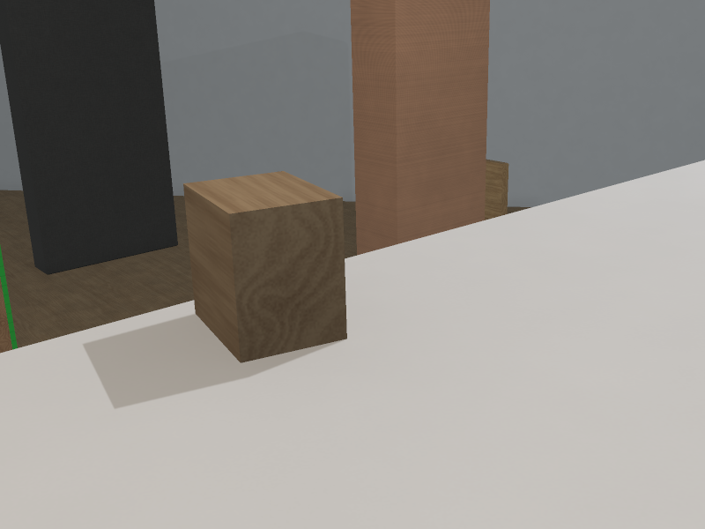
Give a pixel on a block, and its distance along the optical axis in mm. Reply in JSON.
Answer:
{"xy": [267, 263], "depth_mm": 193}

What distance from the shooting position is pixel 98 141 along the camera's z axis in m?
2.783

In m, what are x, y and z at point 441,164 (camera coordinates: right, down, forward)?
(0.148, -0.168, 1.370)

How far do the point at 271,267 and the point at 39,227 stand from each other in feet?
8.973

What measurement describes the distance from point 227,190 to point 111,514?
92 mm

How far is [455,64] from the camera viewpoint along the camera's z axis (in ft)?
4.391

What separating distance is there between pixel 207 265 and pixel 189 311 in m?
0.026

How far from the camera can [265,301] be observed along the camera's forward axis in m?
0.196

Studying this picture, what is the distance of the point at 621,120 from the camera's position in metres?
3.277

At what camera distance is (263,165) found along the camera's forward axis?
370.2 cm

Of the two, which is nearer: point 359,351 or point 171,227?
point 359,351

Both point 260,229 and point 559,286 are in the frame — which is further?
point 559,286

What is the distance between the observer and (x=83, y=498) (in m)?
0.145

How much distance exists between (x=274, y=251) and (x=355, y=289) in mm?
56

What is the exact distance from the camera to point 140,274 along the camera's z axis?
9.047 feet

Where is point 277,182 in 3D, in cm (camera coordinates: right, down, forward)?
(-2.0, -2.1, 21.5)

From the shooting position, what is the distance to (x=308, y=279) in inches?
7.85

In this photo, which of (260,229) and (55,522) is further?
(260,229)
